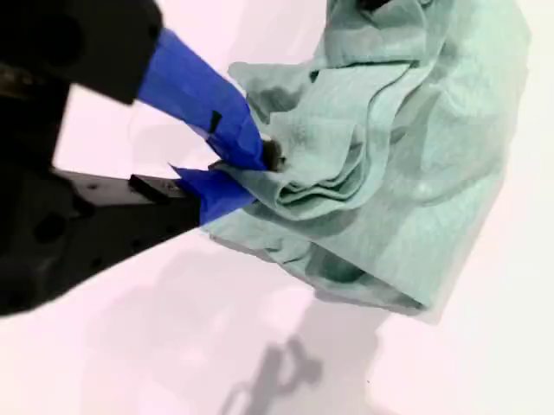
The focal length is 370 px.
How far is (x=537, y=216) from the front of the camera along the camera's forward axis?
131 millimetres

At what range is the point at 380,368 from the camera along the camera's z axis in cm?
15.5

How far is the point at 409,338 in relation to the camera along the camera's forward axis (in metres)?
0.15

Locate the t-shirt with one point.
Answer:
(407, 173)

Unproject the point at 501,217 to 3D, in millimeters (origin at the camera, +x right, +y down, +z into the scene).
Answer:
(74, 7, 137)

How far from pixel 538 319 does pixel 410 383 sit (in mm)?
54

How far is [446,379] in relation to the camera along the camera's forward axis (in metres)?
0.14

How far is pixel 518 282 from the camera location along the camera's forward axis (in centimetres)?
13.1

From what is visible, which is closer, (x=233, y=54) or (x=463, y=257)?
(x=463, y=257)

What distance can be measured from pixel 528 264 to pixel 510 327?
2.4 centimetres

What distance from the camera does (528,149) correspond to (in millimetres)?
136

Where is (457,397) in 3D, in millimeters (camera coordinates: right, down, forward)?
(58, 79, 138)

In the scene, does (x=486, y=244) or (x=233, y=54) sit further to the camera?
(x=233, y=54)

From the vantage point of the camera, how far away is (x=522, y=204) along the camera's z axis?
0.440 ft

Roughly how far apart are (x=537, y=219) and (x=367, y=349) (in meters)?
0.09

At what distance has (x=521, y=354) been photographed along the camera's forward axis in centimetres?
12.8

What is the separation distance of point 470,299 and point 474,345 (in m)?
0.02
